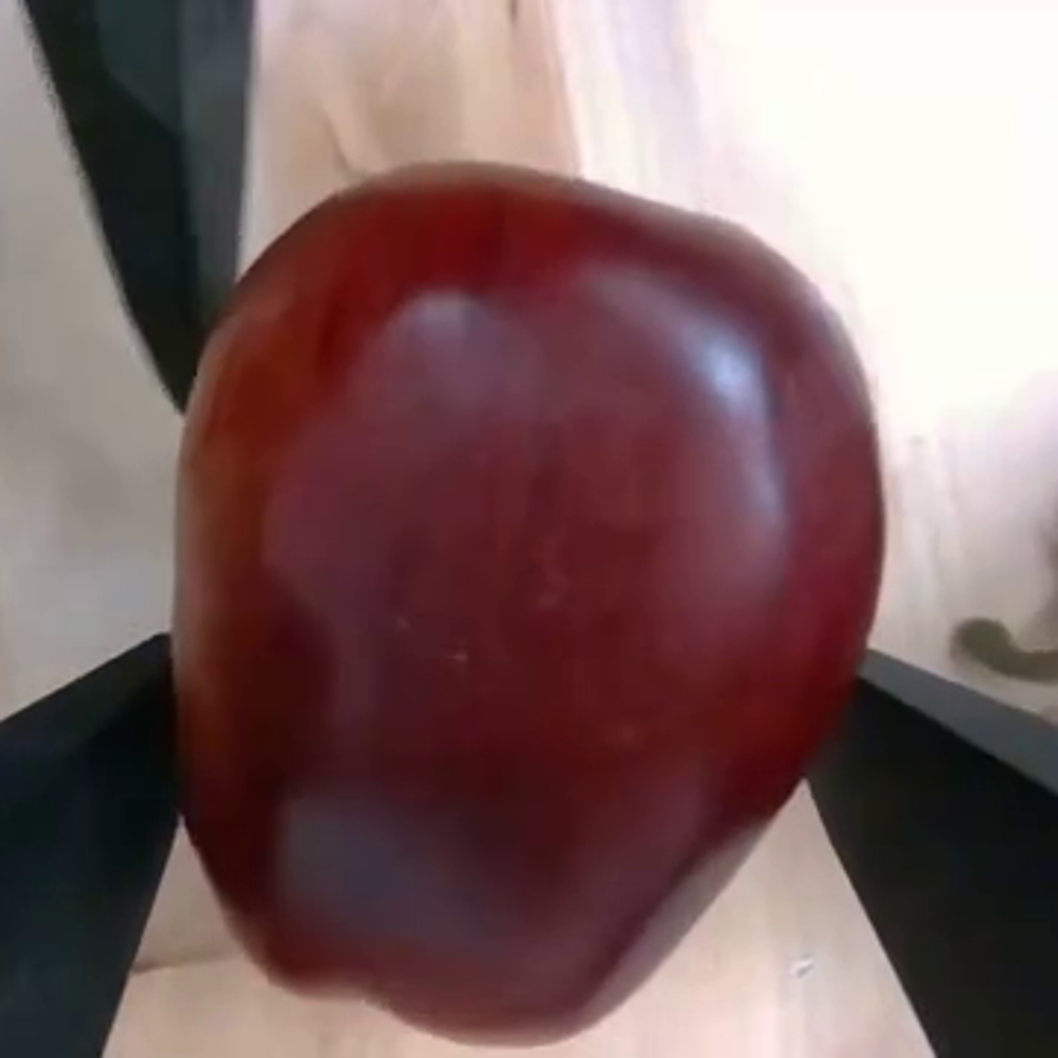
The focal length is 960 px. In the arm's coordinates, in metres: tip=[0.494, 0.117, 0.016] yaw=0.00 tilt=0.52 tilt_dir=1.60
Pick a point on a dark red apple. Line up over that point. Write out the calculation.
Dark red apple: at (521, 559)
Spot straight below the gripper: (518, 685)
Gap right in the image: about -0.003 m
Gap up in the image: about 0.009 m
Image right, in the arm's axes = (cos(yaw), sin(yaw)) = (cos(0.00), sin(0.00)) = (1.000, 0.000)
Image up, in the arm's axes = (-sin(yaw), cos(yaw)) = (0.000, 1.000)
Move = gap right * image right + gap up * image up = -0.003 * (1.000, 0.000) + 0.009 * (0.000, 1.000) = (-0.003, 0.009) m
Target = tip + move = (0.494, 0.117) + (-0.003, 0.009) = (0.491, 0.126) m
Distance to move = sqrt((-0.003)^2 + 0.009^2) = 0.009 m
Lined up to begin with (within 0.02 m)? 0.009 < 0.02, so yes
